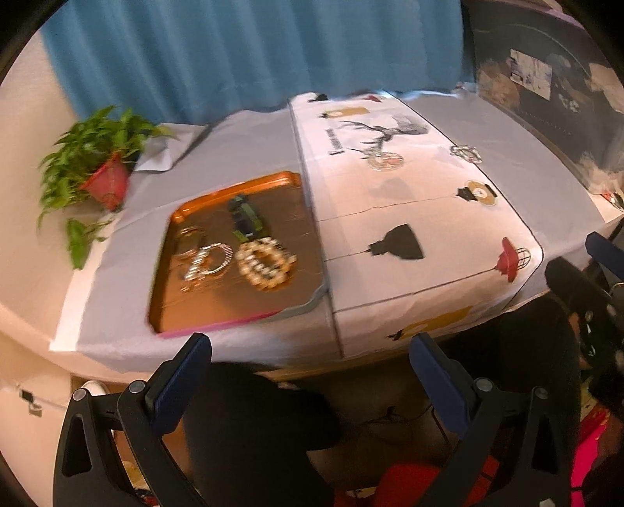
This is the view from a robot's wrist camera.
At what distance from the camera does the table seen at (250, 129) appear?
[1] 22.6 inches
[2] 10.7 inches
1
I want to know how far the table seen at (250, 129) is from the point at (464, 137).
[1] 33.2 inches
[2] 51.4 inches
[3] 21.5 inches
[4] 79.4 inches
3
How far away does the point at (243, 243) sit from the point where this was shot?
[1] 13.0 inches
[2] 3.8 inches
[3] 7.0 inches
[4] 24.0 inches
1
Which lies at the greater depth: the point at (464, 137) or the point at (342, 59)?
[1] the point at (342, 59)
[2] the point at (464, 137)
1
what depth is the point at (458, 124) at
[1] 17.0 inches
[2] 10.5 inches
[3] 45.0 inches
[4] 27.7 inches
1
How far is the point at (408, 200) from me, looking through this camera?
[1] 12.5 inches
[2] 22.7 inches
1
